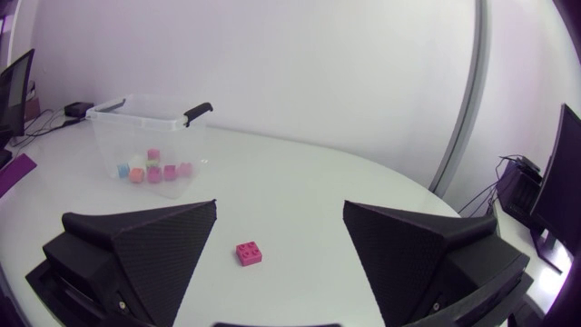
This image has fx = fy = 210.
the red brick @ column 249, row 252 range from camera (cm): 28.7
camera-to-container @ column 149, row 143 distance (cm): 32.3
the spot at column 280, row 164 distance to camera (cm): 60.4
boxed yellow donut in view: No
